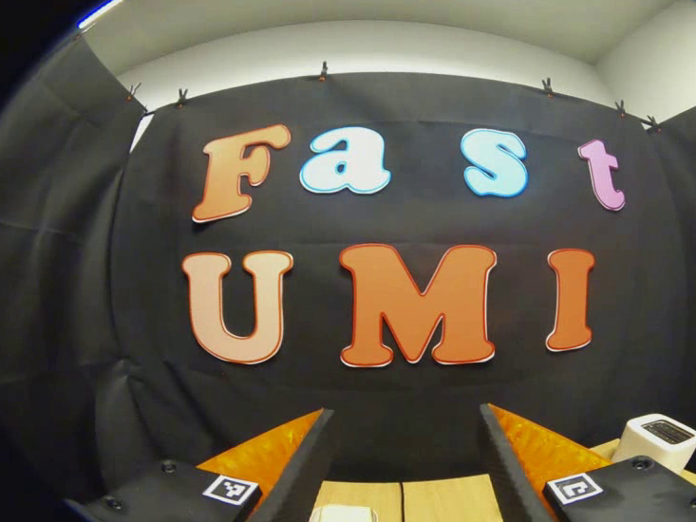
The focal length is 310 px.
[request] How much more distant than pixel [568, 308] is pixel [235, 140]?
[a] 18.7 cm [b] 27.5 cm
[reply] a
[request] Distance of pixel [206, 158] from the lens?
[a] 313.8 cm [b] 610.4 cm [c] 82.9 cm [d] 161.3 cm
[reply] c
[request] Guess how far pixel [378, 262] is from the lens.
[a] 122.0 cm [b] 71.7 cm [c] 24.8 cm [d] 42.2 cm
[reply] b
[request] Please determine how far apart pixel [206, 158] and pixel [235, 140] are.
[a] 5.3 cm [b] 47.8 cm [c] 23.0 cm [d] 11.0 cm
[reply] d
